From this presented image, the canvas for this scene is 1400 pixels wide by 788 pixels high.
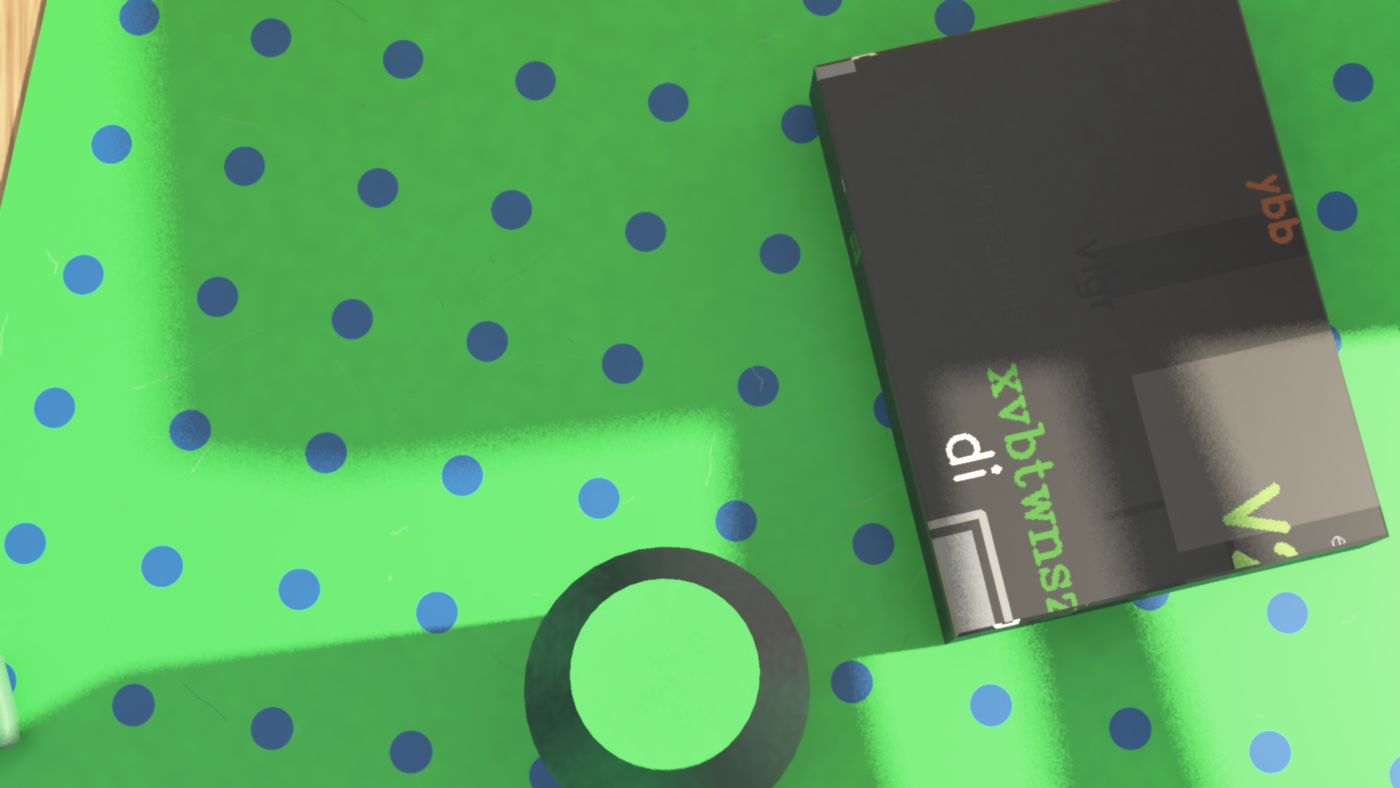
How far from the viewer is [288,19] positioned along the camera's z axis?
1.846 feet

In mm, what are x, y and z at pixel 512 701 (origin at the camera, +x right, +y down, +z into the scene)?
(-42, 69, 536)

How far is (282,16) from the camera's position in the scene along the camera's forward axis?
563mm

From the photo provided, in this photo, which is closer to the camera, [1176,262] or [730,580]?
[730,580]

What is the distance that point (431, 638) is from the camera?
21.18 inches

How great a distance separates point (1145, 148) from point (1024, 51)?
1.36 inches

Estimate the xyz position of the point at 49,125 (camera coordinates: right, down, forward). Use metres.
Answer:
(-0.151, -0.063, 0.558)

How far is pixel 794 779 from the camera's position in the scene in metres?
0.533

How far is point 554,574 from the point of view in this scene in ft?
1.773

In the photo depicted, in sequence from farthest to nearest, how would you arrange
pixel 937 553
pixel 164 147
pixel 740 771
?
1. pixel 164 147
2. pixel 937 553
3. pixel 740 771

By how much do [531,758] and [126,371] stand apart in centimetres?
12.8

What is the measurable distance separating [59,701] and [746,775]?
19.4 cm

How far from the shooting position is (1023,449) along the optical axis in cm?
52.1

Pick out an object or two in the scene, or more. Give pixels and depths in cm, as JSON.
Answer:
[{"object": "box", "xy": [1092, 311], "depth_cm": 52.7}]

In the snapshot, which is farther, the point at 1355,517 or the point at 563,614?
the point at 1355,517

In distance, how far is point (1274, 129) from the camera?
53.5cm

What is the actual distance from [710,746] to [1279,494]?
7.54 inches

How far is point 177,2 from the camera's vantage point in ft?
1.848
